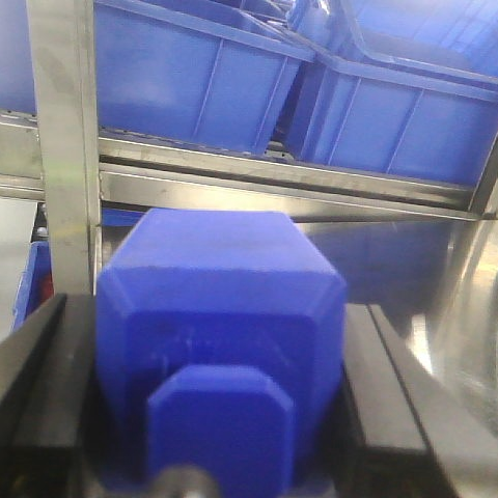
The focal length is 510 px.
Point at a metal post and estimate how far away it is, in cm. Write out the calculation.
Pixel: (61, 23)
Endpoints: (40, 147), (96, 145)
Apparent span = √((96 - 40)² + (147 - 145)²) = 56 px
Physical span ≈ 6.2 cm
Depth = focal length × physical span / apparent span = 510 × 6.2 / 56 = 56.5 cm
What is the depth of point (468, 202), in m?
0.80
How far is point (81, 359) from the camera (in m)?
0.09
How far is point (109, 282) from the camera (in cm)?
8.3
